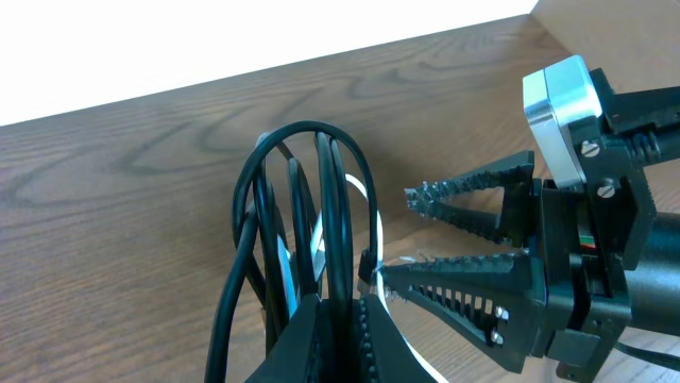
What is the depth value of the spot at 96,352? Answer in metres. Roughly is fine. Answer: 0.31m or so.
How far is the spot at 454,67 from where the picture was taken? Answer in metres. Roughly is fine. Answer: Close to 0.64m.
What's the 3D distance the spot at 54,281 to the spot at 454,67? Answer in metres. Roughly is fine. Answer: Somewhere around 0.66m.
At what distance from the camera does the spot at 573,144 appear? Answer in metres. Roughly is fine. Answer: Roughly 0.13m.
